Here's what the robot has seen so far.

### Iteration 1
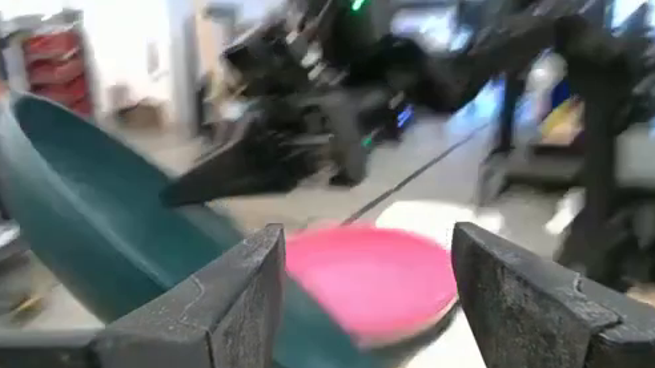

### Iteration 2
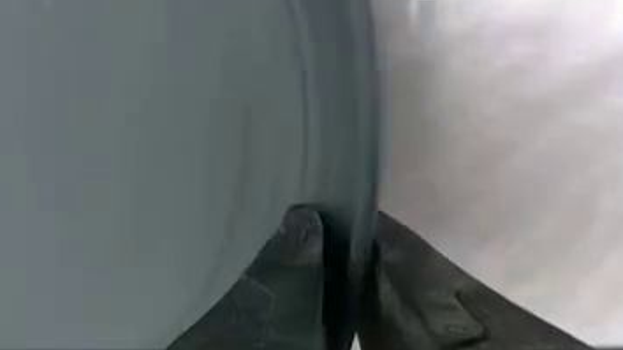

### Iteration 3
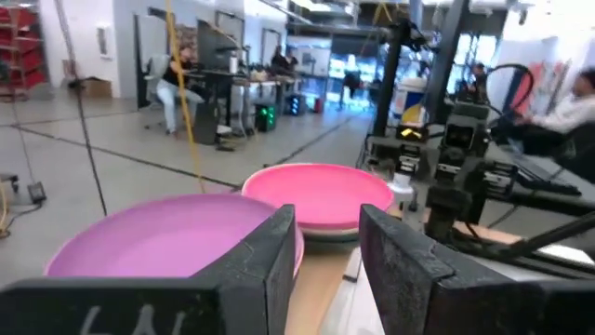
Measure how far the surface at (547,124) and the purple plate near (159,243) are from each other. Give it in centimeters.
402.9 cm

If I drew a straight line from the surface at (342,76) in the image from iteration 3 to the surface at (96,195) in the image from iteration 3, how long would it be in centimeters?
443.2 cm

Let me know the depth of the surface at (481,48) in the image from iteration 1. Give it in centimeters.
39.9 cm

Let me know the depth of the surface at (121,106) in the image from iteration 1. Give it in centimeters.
643.2 cm

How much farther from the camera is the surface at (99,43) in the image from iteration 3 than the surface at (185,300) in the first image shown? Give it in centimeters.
543.2 cm

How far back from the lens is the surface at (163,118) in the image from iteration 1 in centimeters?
637.3 cm

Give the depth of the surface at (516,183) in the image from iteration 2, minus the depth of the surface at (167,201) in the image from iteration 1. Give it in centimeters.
-16.8 cm

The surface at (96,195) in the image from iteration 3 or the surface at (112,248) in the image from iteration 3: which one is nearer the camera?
the surface at (112,248) in the image from iteration 3

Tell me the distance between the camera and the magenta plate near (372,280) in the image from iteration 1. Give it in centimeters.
43.0 cm

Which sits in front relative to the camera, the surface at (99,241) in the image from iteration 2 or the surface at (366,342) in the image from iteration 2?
the surface at (366,342) in the image from iteration 2

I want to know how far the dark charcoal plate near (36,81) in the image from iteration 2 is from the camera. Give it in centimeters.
13.5 cm

